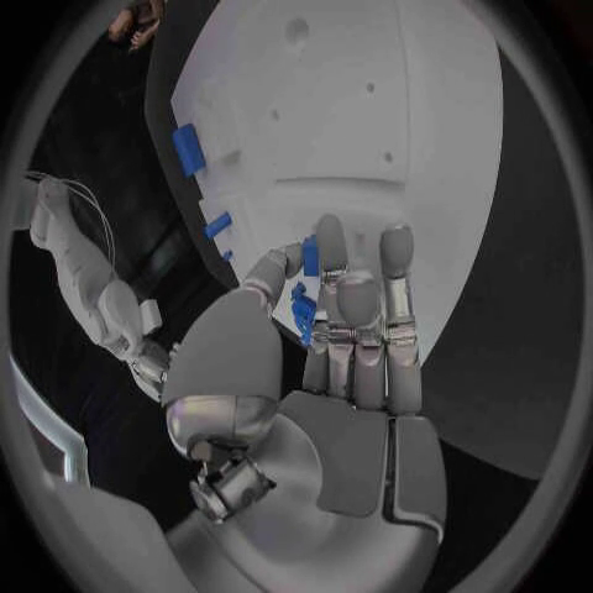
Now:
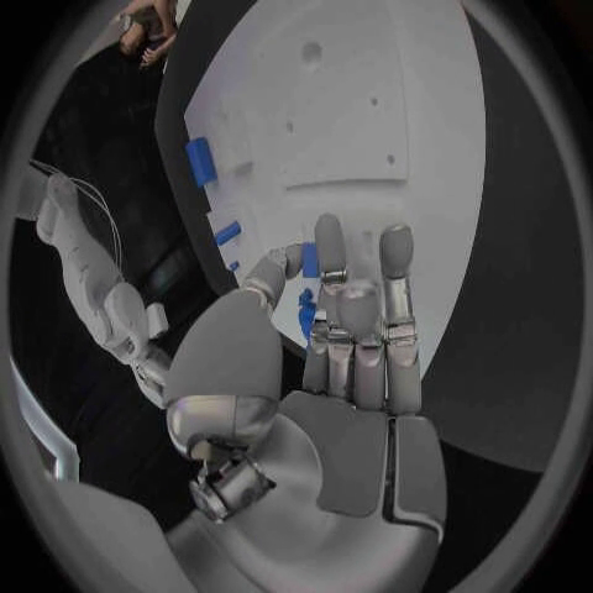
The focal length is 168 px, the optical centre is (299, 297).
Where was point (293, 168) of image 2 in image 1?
[282, 160]
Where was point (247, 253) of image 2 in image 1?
[240, 243]
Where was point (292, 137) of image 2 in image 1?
[280, 126]
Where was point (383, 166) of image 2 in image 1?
[380, 163]
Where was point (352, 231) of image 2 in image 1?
[346, 231]
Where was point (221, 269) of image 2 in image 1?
[217, 257]
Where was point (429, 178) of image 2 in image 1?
[432, 180]
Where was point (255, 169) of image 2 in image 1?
[243, 159]
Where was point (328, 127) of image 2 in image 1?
[318, 117]
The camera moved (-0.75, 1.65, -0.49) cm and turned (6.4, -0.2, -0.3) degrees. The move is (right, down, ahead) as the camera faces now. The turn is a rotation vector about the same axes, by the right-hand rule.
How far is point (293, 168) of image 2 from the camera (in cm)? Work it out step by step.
Same point in image 1: (282, 160)
Lens distortion: too large to triangulate
Estimated depth ≈ 13.2 cm
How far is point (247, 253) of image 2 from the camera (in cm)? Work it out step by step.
Same point in image 1: (240, 243)
Lens distortion: too large to triangulate
Estimated depth ≈ 25.3 cm
